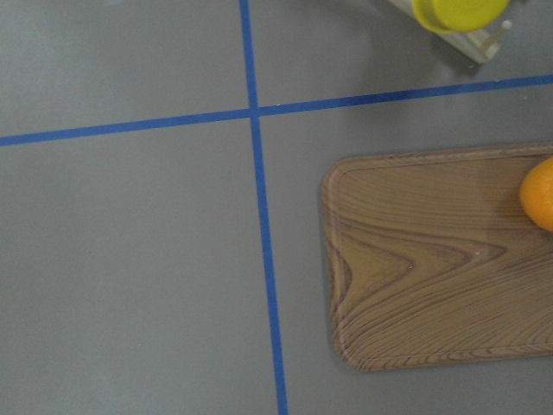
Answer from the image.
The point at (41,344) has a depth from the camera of 42 cm.
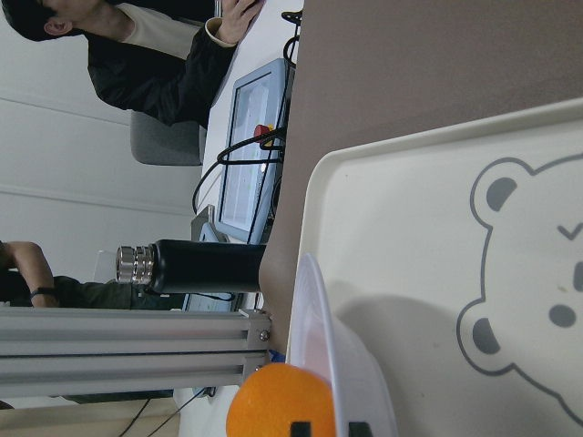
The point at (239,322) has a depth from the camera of 38 cm.
